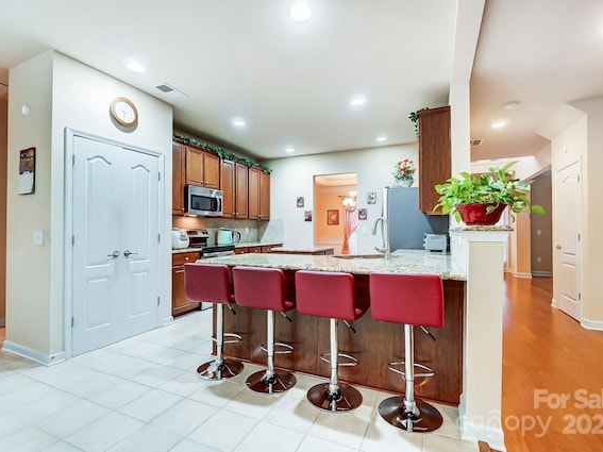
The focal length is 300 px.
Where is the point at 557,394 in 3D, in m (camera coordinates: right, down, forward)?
(1.88, 1.23, 2.18)

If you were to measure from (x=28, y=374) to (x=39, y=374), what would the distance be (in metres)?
0.10

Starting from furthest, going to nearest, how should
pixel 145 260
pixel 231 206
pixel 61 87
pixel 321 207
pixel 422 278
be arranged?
pixel 321 207, pixel 231 206, pixel 145 260, pixel 61 87, pixel 422 278

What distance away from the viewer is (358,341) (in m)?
2.28

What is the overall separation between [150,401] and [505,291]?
6.17 metres

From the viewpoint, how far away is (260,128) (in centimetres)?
470

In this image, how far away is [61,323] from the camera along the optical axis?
2712 mm

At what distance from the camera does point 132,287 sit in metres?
3.32

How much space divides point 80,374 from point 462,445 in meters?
2.82

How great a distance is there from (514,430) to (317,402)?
1199 mm

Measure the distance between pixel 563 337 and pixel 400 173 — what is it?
8.62 ft

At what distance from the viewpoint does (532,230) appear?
25.1ft

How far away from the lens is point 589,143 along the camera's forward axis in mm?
3638

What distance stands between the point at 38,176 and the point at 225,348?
7.65ft

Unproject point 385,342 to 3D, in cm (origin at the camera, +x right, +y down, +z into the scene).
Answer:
(62, 86, 221)

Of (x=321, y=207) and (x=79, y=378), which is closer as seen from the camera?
(x=79, y=378)

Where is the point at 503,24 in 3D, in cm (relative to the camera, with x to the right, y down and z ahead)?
(152, -151, 225)

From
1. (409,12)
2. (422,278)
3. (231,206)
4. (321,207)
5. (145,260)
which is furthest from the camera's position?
(321,207)

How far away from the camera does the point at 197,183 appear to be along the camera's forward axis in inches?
182

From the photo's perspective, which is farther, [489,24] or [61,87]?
[61,87]

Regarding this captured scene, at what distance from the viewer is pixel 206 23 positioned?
7.64 feet

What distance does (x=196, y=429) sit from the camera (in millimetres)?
1798

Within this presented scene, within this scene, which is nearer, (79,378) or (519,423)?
(519,423)
